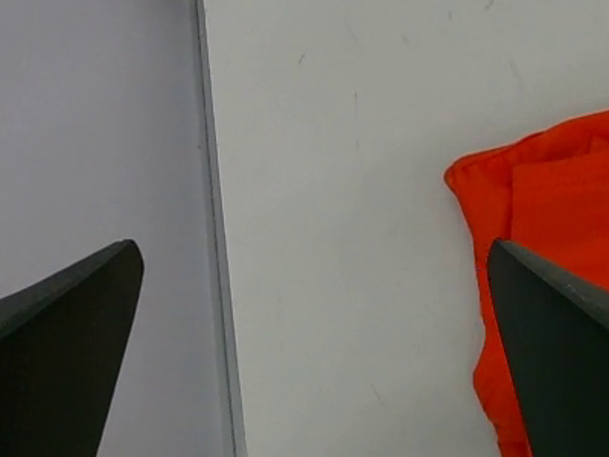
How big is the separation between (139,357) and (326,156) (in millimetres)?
208

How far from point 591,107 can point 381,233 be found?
0.499 feet

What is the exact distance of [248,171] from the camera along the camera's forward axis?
498 mm

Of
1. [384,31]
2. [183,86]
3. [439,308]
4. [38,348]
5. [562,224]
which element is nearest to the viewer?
[38,348]

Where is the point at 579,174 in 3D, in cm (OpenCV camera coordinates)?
(14.8, -2.9, 31.5)

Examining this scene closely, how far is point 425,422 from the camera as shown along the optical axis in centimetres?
35.9

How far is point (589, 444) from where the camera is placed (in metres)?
0.097

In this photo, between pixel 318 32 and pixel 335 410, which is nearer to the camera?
pixel 335 410

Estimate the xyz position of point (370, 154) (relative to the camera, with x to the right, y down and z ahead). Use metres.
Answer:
(0.048, -0.053, 0.425)

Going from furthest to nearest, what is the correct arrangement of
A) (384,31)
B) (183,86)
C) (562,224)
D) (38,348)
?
1. (183,86)
2. (384,31)
3. (562,224)
4. (38,348)

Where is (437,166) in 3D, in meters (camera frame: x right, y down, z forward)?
(0.088, -0.041, 0.389)

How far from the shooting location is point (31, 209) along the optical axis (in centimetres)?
42.9

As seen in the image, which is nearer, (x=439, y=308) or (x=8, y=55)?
(x=439, y=308)

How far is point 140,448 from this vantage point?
439mm

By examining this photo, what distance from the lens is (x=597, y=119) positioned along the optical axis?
31.8 cm

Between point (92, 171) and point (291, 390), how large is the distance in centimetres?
23.5

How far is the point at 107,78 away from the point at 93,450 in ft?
1.518

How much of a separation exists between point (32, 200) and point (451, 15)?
326 millimetres

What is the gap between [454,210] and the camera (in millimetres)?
375

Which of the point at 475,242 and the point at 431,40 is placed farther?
the point at 431,40

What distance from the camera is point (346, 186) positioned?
433 mm

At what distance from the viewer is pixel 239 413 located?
17.87 inches

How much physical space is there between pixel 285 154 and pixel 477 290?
0.194 metres
